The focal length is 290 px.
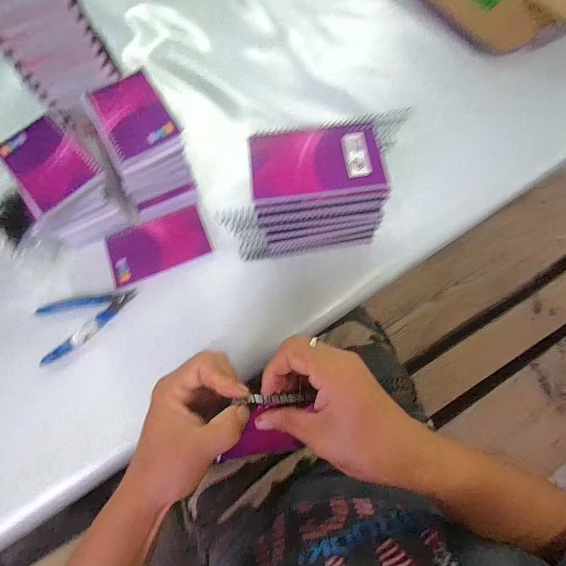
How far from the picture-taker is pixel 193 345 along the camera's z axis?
0.344 meters

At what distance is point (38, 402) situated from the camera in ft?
1.093

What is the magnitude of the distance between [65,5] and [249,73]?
27.8 cm

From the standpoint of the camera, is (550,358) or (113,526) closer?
(113,526)

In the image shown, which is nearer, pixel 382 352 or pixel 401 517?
pixel 401 517

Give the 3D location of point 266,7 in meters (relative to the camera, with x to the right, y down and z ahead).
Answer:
(-0.029, -0.504, 0.538)

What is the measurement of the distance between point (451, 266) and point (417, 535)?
94.0cm

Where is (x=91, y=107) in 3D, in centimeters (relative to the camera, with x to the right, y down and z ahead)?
(-23.1, -21.2, 35.6)

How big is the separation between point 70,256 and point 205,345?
0.712ft

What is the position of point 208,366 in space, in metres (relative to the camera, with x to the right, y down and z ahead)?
(-0.054, 0.061, 0.215)

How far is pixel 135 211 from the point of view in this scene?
37.9 centimetres

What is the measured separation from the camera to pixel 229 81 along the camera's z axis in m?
0.505

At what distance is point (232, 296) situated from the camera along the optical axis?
0.357 m

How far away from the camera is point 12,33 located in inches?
11.73

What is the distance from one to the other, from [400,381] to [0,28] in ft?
2.097

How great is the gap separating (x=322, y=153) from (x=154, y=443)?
0.286 metres

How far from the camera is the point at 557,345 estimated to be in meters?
0.902

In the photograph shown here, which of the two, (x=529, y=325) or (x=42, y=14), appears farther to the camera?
(x=529, y=325)

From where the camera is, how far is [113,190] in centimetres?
35.0

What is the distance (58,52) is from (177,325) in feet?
1.089

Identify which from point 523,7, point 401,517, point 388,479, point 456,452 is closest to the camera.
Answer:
point 388,479

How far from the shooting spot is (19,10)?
0.291 meters

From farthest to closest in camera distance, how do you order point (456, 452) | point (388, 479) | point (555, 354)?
point (555, 354) > point (456, 452) > point (388, 479)
